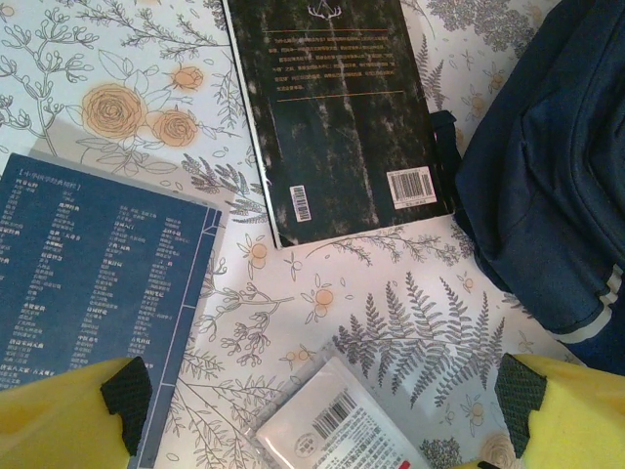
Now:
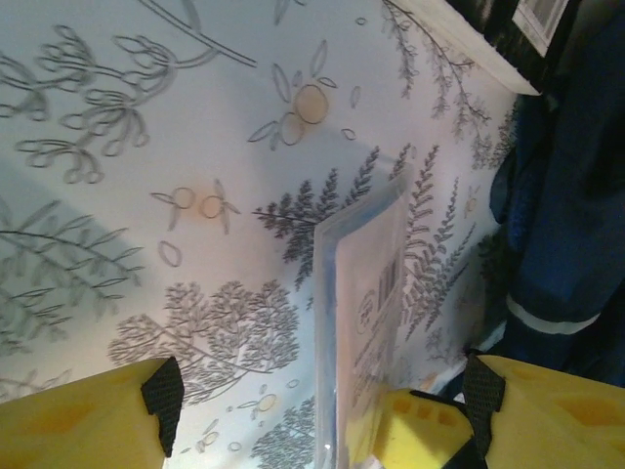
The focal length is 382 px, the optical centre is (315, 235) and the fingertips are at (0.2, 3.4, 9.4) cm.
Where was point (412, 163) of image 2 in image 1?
[398, 288]
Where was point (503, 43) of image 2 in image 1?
[398, 220]
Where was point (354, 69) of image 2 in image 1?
[335, 273]
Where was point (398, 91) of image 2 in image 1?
[364, 265]
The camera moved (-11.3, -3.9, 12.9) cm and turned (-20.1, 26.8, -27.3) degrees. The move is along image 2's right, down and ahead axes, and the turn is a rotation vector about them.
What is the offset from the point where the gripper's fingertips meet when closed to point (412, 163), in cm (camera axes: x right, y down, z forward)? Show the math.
In image 1: (398, 288)
Lens distortion: small
With the camera's turn undone = (398, 288) rotated by (20.1, -26.8, 27.3) degrees = (219, 144)
Shift in x = 219 - 412 = -193 px
Pixels from centre = 219 - 315 = -96 px
Depth = (focal length * move right - pixels from centre * move ahead) / shift = (382 * (-11.3) - (-96) * 12.9) / (-193) = (-4316.6 - (-1238.4)) / (-193) = -3078.2 / (-193) = 15.9 cm
Right of the camera = (x - centre x) * depth / focal length = (412 - 315) * 15.9 / 382 = 4.0 cm
Down from the camera = (y - centre y) * depth / focal length = (163 - 235) * 15.9 / 382 = -3.0 cm
Offset = (right, down, depth) - fingertips = (4.0, -3.0, 15.9) - (0.2, 3.4, 9.4) = (3.8, -6.4, 6.5) cm
Between the fingers? no
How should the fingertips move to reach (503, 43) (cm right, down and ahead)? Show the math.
In image 1: (398, 220)
Lens distortion: small
With the camera's turn undone = (398, 220) rotated by (20.1, -26.8, 27.3) degrees = (252, 80)
Shift in x = 252 - 503 = -251 px
Pixels from centre = 252 - 315 = -63 px
Depth = (focal length * move right - pixels from centre * move ahead) / shift = (382 * (-11.3) - (-63) * 12.9) / (-251) = (-4316.6 - (-812.7)) / (-251) = -3503.9 / (-251) = 14.0 cm
Right of the camera = (x - centre x) * depth / focal length = (503 - 315) * 14.0 / 382 = 6.9 cm
Down from the camera = (y - centre y) * depth / focal length = (43 - 235) * 14.0 / 382 = -7.0 cm
Offset = (right, down, depth) - fingertips = (6.9, -7.0, 14.0) - (0.2, 3.4, 9.4) = (6.7, -10.4, 4.6) cm
Between the fingers? no
